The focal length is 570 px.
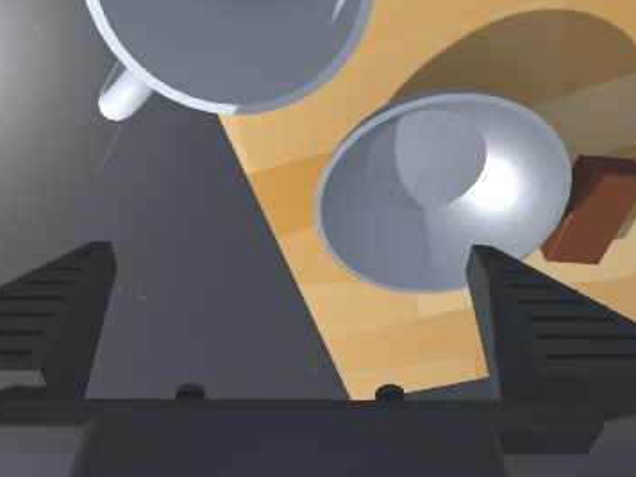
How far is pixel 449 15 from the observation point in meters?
0.233

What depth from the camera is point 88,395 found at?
405 mm

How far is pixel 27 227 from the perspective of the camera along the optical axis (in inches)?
11.85

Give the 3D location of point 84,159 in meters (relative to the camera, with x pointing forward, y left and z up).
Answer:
(0.274, 0.113, 0.038)

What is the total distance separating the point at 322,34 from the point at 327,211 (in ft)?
0.371

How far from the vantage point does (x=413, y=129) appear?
0.264 meters

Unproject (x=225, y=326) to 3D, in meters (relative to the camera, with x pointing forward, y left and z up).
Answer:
(0.360, 0.057, -0.054)

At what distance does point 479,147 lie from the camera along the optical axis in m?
0.272

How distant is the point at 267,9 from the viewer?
0.200m

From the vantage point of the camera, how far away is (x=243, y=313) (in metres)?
0.353

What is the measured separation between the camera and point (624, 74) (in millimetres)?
254
